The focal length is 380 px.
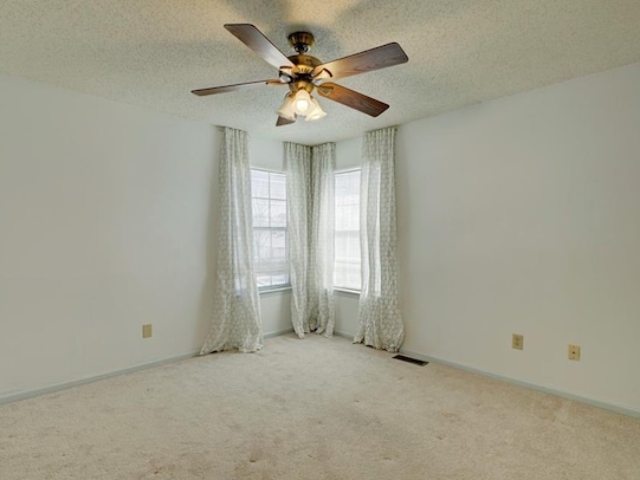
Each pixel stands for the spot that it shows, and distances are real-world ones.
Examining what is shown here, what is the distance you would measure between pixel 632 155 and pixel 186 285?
12.2ft

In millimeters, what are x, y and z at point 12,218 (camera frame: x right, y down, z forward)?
(-2204, -157, 2688)

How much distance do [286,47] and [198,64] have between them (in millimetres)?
619

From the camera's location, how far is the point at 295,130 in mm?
3986

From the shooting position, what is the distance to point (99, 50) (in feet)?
7.52

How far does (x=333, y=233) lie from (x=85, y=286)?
258cm

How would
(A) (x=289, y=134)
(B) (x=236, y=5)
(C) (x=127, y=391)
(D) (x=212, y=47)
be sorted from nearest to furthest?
(B) (x=236, y=5) < (D) (x=212, y=47) < (C) (x=127, y=391) < (A) (x=289, y=134)

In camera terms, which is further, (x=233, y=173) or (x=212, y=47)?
(x=233, y=173)

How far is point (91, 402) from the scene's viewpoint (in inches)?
106

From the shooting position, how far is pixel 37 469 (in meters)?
1.94

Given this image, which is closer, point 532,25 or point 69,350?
point 532,25

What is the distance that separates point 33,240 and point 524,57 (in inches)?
143

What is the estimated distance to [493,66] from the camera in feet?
8.33

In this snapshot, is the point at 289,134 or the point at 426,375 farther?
the point at 289,134

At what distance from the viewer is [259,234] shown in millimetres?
4304

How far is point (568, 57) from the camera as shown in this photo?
2405 millimetres

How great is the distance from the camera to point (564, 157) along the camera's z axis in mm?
2808

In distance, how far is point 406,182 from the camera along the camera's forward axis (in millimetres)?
3804

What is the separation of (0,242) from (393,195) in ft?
10.7

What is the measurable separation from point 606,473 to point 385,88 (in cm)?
270

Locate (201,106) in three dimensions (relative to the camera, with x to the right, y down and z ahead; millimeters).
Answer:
(-1025, -1152, 3269)

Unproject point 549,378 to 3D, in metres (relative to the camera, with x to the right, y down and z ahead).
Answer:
(1.75, 1.06, 2.89)

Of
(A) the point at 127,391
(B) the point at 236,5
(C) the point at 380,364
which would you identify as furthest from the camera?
(C) the point at 380,364
